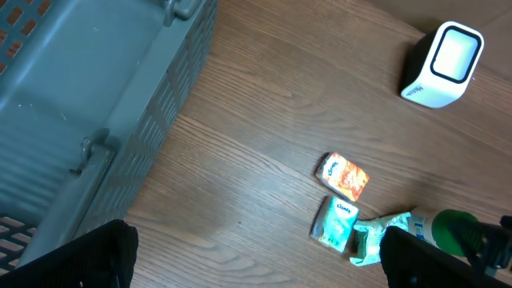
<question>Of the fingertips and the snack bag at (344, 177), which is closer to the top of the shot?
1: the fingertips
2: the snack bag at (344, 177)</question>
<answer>2</answer>
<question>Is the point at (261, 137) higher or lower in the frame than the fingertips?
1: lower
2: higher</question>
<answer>2</answer>
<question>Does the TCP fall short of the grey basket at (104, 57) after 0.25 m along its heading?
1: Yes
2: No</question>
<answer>1</answer>
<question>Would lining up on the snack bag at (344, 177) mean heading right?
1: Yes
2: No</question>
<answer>1</answer>
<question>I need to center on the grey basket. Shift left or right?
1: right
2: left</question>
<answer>2</answer>
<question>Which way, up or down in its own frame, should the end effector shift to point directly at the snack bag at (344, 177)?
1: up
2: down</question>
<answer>2</answer>
